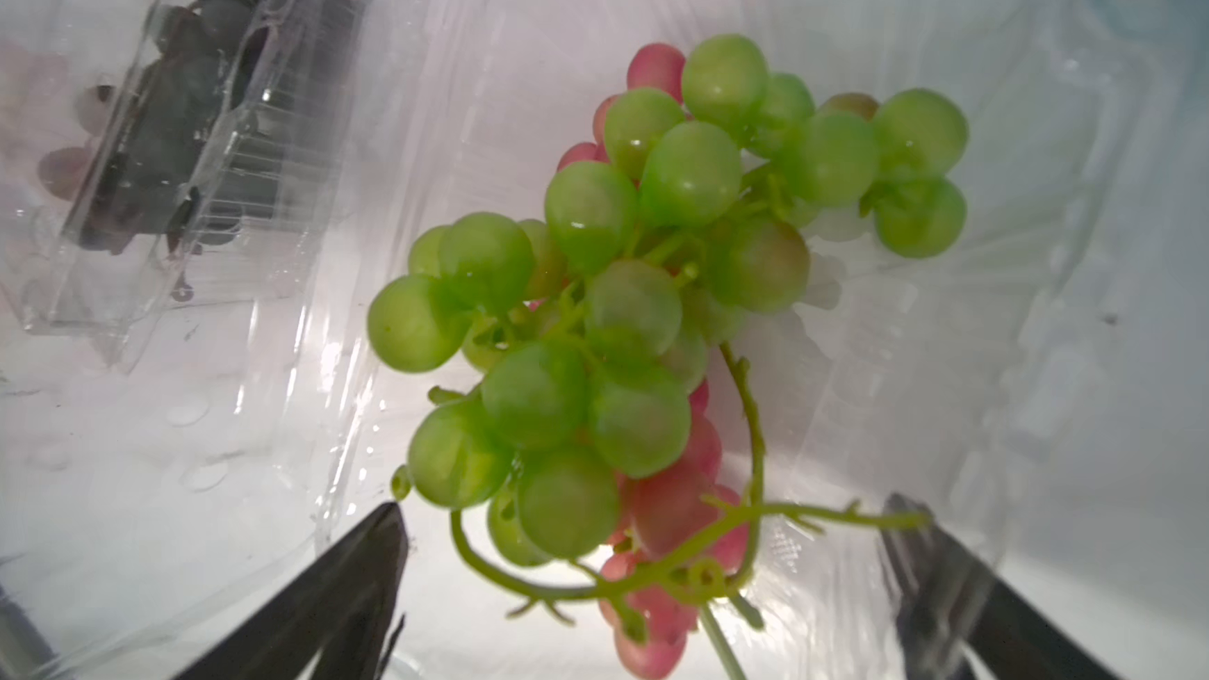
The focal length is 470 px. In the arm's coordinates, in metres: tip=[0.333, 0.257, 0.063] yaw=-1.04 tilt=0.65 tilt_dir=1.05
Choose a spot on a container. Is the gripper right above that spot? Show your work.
Container: at (925, 375)
Spot straight below the gripper: (696, 466)
Offset right in the image ≈ 0.062 m
Offset up in the image ≈ 0.029 m
Image right, in the arm's axes = (cos(yaw), sin(yaw)) = (cos(-1.04), sin(-1.04)) = (0.506, -0.862)
Image up, in the arm's axes = (-sin(yaw), cos(yaw)) = (0.862, 0.506)
Move = offset right × image right + offset up × image up = 0.062 × (0.506, -0.862) + 0.029 × (0.862, 0.506) = (0.056, -0.039) m
New position = tip + move = (0.333, 0.257) + (0.056, -0.039) = (0.389, 0.218) m
Distance to move = √(0.056² + (-0.039)²) = 0.068 m
Lined up (within 0.02 m)? 0.068 ≥ 0.02, so no
